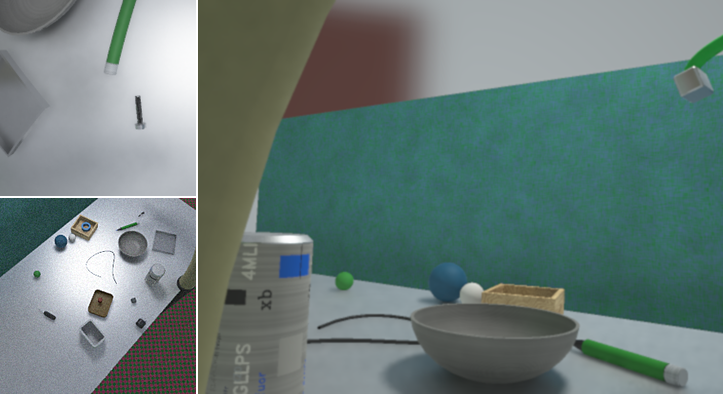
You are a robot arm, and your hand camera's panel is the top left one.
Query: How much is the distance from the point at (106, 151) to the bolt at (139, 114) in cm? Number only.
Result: 7.7
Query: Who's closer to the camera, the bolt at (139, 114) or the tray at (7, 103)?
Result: bolt
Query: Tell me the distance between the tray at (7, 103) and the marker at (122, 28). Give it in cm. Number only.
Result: 21.3
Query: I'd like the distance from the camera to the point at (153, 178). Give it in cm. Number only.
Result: 28.2
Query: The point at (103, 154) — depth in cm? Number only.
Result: 29.7
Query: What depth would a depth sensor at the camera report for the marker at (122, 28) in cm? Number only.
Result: 24.8
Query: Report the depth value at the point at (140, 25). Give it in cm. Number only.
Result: 25.7
